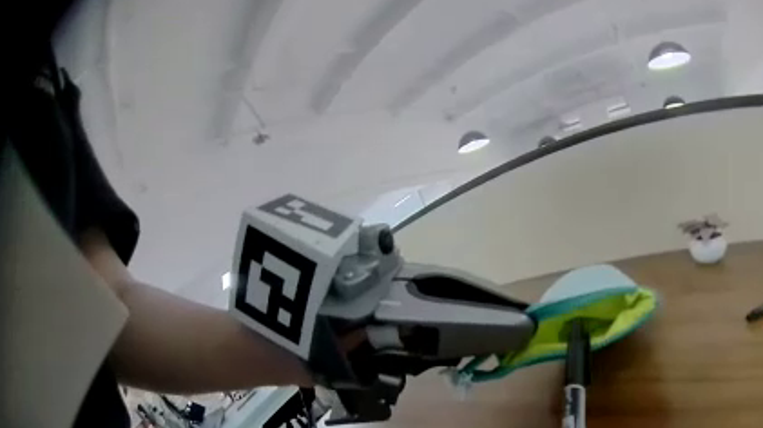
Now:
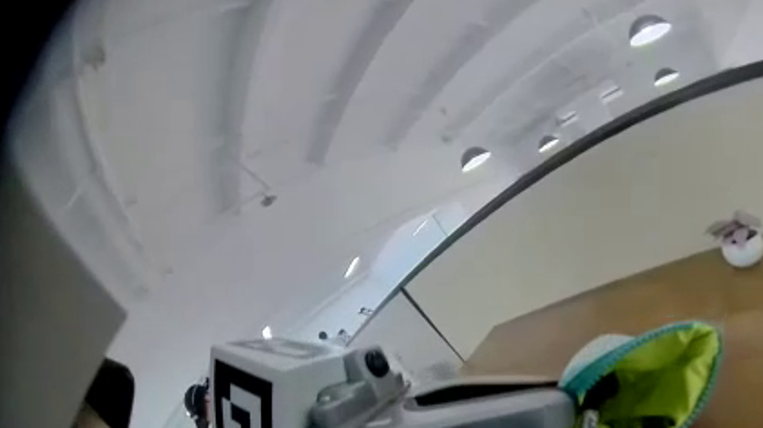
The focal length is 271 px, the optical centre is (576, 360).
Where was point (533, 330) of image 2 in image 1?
hidden
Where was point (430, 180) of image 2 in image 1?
[424, 154]
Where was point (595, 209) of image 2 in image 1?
[582, 195]
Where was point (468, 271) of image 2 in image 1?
[450, 235]
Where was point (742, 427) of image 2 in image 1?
[686, 369]
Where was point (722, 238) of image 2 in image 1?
[689, 234]
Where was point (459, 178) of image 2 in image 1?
[453, 159]
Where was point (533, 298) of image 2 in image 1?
[508, 271]
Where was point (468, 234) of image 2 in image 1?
[458, 199]
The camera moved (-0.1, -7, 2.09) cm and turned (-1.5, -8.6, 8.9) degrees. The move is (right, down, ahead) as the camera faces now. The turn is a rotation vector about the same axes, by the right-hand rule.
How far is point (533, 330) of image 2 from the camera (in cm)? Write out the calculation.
In image 1: hidden, so can't triangulate
Depth by eye ≈ 59.7 cm
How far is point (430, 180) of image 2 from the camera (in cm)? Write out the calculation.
In image 1: (424, 154)
Lens distortion: too large to triangulate
Depth by eye ≈ 385.5 cm
